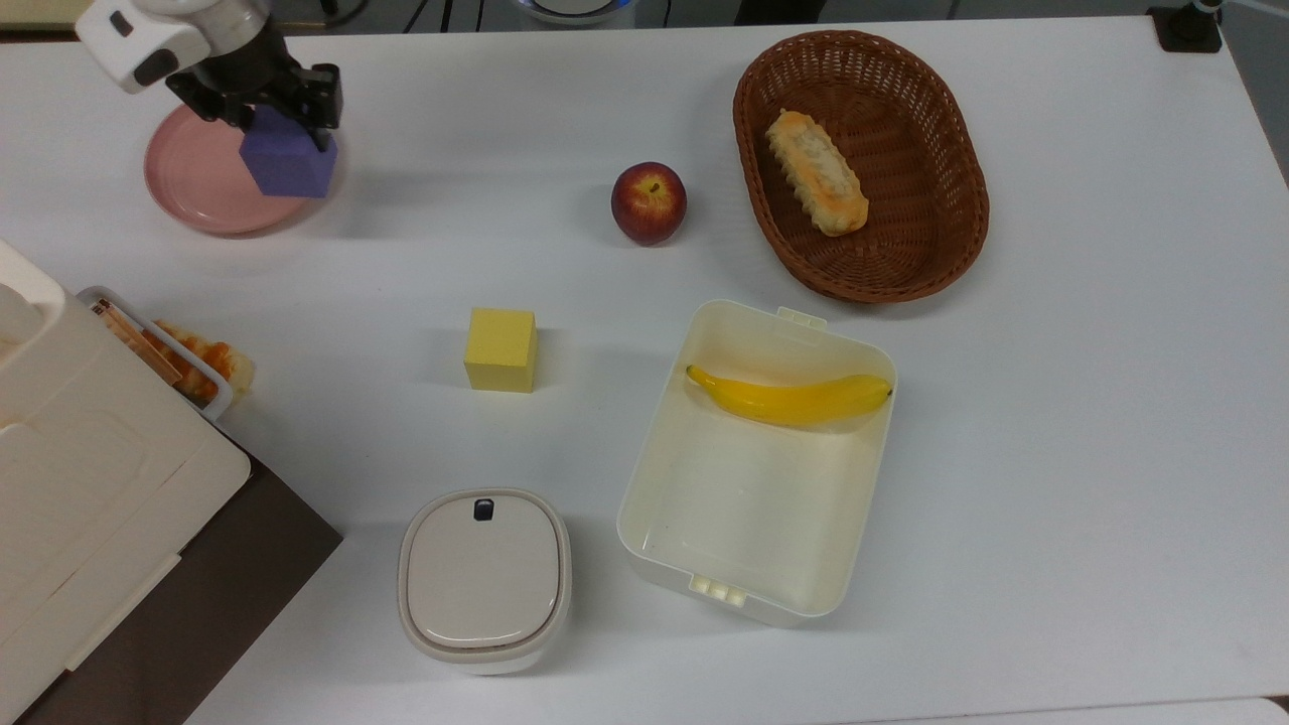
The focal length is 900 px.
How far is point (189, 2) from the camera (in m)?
0.602
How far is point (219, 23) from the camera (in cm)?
62.8
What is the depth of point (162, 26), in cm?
61.6
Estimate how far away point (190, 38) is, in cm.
62.6
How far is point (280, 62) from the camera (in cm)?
71.3
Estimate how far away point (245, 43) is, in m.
0.671
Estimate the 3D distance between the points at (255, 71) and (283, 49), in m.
0.036
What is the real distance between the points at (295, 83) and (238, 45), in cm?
6.8
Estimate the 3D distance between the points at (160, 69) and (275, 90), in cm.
11.3
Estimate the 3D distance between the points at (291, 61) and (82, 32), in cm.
14.8
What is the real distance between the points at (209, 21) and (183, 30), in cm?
1.8
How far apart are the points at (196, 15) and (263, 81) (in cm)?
9.4
